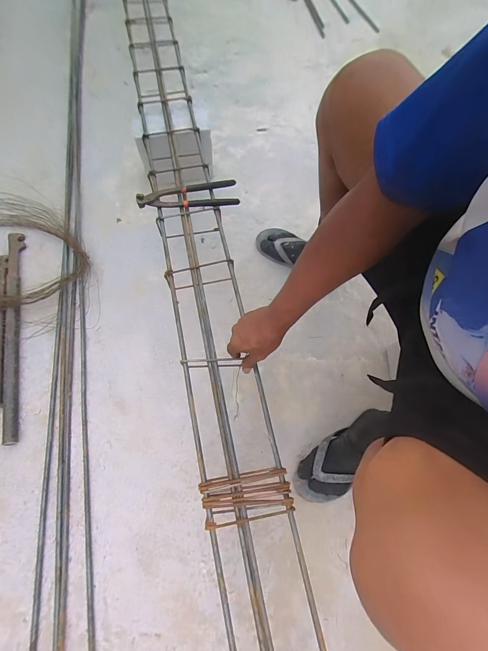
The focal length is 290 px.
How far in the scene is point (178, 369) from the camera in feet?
2.287

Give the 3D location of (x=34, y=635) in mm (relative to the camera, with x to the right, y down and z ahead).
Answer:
(-376, 554, 526)

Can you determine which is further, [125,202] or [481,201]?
[125,202]

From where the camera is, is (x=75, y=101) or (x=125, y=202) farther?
(x=75, y=101)

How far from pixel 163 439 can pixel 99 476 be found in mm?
147

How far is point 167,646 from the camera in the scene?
53.0cm

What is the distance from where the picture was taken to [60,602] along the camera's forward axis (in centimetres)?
54.6

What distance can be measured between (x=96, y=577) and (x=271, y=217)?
0.950m

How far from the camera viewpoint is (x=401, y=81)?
1.259 feet

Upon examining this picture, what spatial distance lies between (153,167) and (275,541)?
0.929 m

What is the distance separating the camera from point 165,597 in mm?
555

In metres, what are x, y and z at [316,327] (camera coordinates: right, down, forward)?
(0.188, 0.005, 0.765)

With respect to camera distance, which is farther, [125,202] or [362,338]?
[125,202]

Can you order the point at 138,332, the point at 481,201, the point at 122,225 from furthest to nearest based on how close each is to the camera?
the point at 122,225 → the point at 138,332 → the point at 481,201

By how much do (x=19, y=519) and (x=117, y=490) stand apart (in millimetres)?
195

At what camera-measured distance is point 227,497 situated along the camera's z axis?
474 millimetres

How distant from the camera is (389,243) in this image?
1.152 feet

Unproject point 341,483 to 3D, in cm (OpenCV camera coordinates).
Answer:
(20.1, 32.6, 60.7)

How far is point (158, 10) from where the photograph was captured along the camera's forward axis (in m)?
1.048

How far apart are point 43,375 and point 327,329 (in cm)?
70.4

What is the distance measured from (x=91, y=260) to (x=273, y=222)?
1.750 feet

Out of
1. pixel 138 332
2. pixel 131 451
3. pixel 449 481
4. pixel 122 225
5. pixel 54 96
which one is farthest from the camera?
pixel 54 96

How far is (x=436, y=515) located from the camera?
0.762 ft
